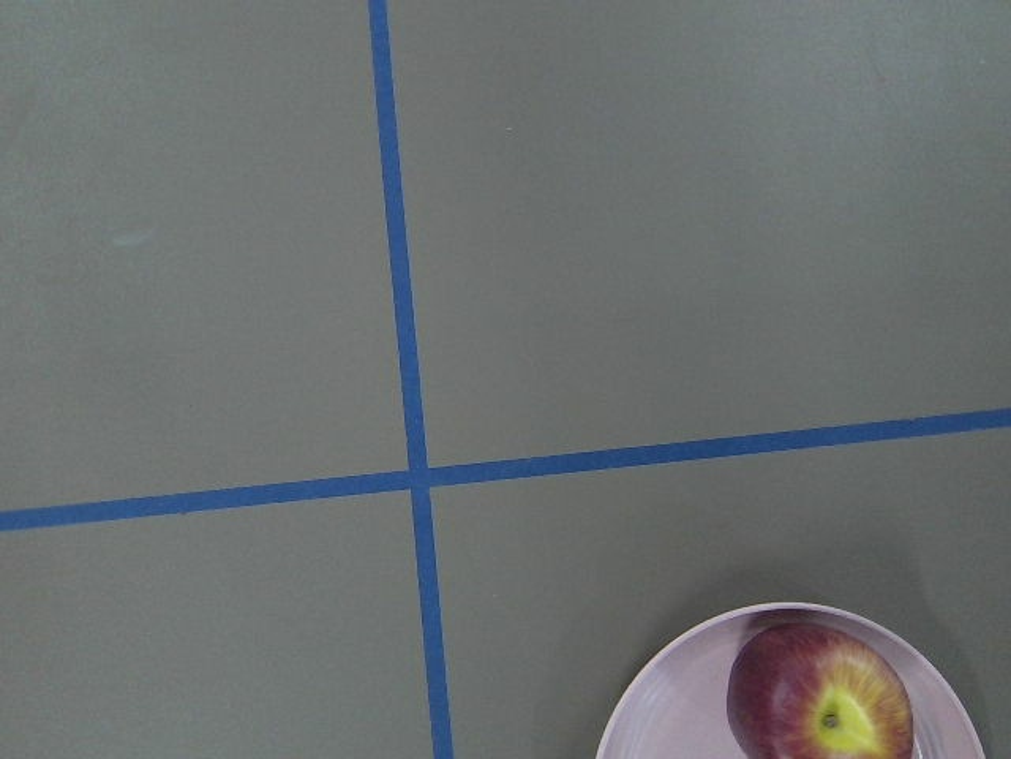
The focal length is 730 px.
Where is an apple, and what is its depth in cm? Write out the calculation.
Pixel: (812, 694)
Endpoints: (729, 690), (905, 690)
Size in pixels = 905 - 729 = 176 px
Physical size ≈ 7.6 cm
Depth = focal length × physical size / size in pixels = 730 × 7.6 / 176 = 31.5 cm
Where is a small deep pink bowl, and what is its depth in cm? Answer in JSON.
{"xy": [668, 715], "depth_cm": 37.6}
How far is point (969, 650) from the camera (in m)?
0.393
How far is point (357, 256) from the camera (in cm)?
40.1
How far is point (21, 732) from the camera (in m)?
0.373
